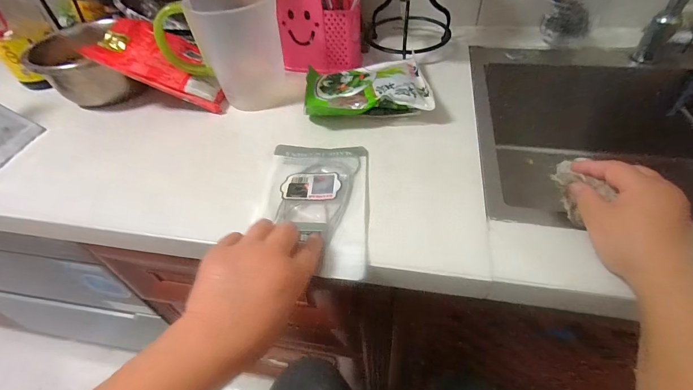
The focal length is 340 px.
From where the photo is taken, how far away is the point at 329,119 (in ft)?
1.75

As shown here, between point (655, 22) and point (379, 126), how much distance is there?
0.52 metres

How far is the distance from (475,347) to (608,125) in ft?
1.62

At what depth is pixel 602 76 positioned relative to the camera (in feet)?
2.08

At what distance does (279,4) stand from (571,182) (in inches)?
19.86

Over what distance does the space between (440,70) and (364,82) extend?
0.16 meters

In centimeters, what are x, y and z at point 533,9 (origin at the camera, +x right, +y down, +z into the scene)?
(35.8, -35.6, 64.9)

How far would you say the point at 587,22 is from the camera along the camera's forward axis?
0.62 metres

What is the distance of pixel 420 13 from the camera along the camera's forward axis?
2.245 ft

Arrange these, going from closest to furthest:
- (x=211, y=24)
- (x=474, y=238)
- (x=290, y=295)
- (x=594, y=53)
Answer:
(x=290, y=295)
(x=474, y=238)
(x=211, y=24)
(x=594, y=53)

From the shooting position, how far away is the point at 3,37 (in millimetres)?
589

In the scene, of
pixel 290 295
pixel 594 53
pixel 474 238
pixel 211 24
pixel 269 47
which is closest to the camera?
pixel 290 295

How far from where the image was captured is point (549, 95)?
687mm

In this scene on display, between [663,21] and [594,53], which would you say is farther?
[594,53]

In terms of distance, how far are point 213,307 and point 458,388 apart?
0.41 meters

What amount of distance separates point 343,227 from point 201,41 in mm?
354

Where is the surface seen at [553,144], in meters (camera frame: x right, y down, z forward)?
(0.437, -0.106, 0.714)

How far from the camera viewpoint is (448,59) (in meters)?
0.64

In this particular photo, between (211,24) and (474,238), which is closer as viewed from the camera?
(474,238)

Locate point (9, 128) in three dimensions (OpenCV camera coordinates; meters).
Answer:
(-0.541, -0.108, 0.544)

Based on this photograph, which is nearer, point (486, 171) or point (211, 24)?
point (486, 171)

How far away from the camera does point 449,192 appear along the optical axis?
42.7cm

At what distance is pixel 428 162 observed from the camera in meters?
0.47
